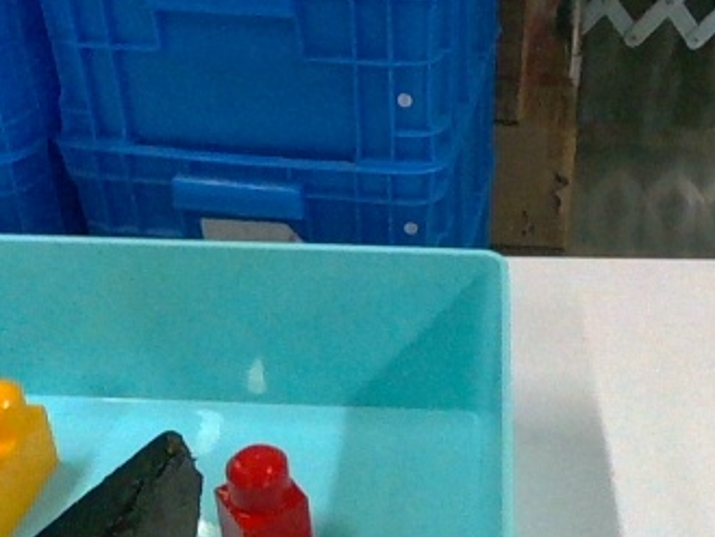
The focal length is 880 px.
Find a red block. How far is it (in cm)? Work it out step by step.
Position in the image: (266, 509)
Opposite edges: (221, 534), (302, 491)
Size in the image = √((302 − 221)² + (534 − 491)²) = 92 px
Physical size ≈ 3.9 cm
Distance from the camera = focal length × physical size ÷ size in the image = 880 × 3.9 ÷ 92 = 37.3 cm
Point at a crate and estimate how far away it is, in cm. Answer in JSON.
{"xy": [357, 357], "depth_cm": 47.2}
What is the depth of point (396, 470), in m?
0.447
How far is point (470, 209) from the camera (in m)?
0.872
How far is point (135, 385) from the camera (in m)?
0.484
